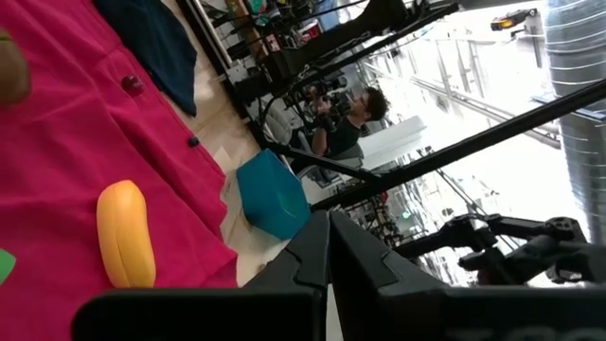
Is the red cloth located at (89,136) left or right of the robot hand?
Left!
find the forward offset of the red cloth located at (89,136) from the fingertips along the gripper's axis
15.6 centimeters more.
